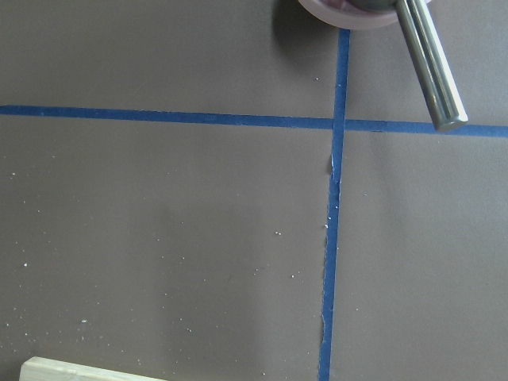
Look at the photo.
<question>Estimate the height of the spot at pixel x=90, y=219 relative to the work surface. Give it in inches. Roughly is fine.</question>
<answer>0 in</answer>
